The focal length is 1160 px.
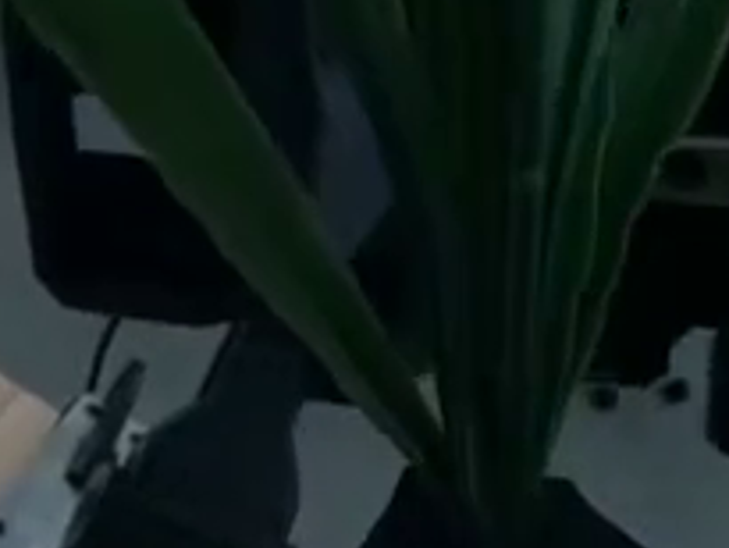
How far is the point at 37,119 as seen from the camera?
0.18 meters

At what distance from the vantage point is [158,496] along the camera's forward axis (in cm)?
45.7

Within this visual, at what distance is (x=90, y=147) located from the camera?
0.611ft

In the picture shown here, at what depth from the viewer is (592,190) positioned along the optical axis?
0.294ft

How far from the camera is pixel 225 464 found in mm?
472

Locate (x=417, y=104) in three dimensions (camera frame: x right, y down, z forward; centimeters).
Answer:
(0.4, -1.3, 8.8)

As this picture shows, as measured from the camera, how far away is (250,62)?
0.16 m

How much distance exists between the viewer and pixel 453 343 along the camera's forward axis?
0.09 m

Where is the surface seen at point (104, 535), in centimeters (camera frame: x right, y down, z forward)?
(-10.3, 10.5, 45.7)

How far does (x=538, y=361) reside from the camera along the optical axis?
9.0 cm

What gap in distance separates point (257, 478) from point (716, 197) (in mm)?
338

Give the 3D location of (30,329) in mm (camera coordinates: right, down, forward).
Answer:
(-568, 96, 1978)

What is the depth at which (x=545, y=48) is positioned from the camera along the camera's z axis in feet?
0.28

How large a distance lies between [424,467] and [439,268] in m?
0.02
